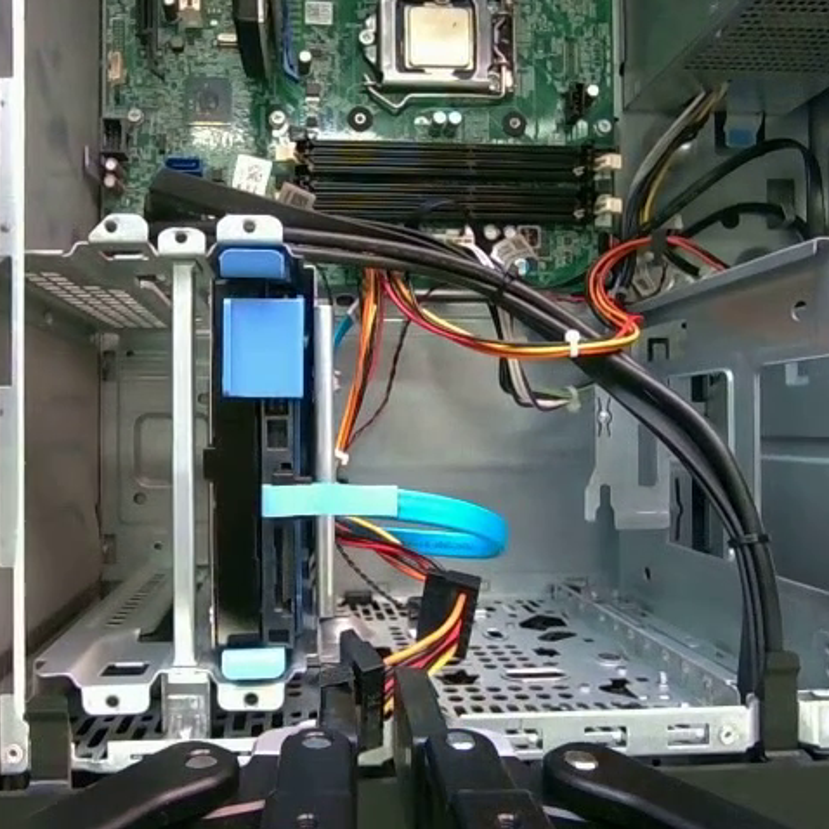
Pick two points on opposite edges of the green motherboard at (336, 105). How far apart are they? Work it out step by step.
Actual span ≈ 24.5 cm
Opposite edges: (104, 105), (613, 105)
Apparent span = 613 − 104 = 509 px
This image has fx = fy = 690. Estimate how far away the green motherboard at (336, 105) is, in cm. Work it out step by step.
Depth = focal length × actual span / apparent span = 690 × 24.5 / 509 = 33.2 cm
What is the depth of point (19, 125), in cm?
16.8
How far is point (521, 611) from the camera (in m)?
0.313
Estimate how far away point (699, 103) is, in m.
0.321
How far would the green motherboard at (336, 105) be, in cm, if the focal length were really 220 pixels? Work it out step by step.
Depth = focal length × actual span / apparent span = 220 × 24.5 / 509 = 10.6 cm
